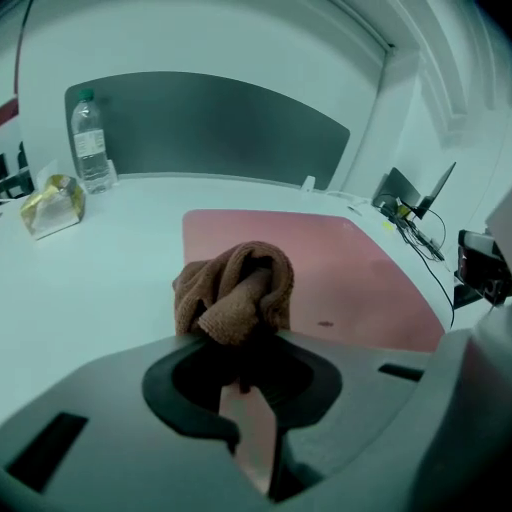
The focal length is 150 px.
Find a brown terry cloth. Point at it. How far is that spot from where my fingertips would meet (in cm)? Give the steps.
Where the fingertips would meet: pixel (249, 324), depth ≈ 11.0 cm
Brown terry cloth: pixel (233, 296), depth ≈ 8.3 cm
Ahead = object depth - fingertip depth = 8.3 - 11.0 = -2.7 cm
Right of the fingertips ≈ -1.1 cm
Down from the fingertips ≈ -3.0 cm
Straight-line distance = sqrt(ahead^2 + right^2 + down^2) = sqrt((-2.7)^2 + (-1.1)^2 + (-3.0)^2) = 4.2 cm
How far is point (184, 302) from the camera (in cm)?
8.6
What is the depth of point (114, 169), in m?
0.27
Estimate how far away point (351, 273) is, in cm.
20.2
